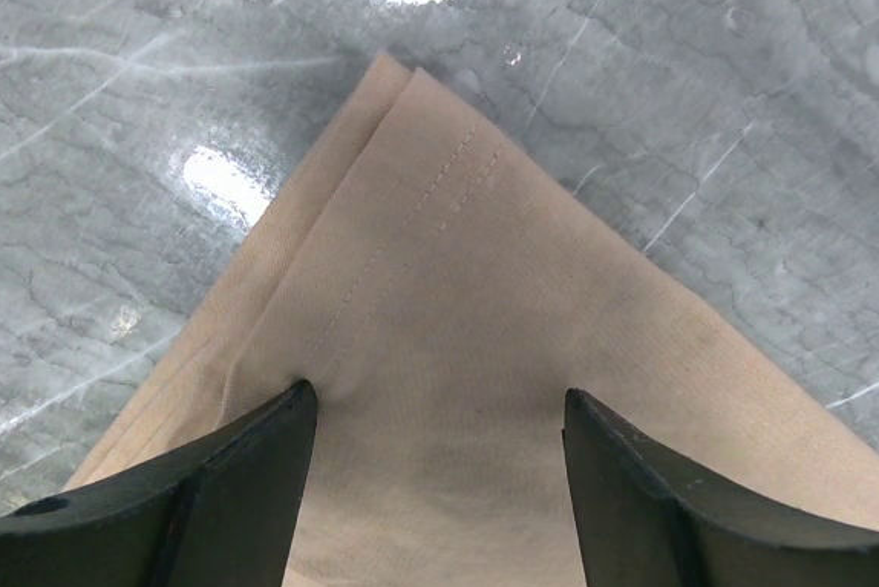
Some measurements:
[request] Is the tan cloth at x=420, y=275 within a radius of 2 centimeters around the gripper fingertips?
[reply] No
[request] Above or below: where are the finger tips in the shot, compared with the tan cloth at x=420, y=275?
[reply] Below
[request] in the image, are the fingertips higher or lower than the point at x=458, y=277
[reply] Lower
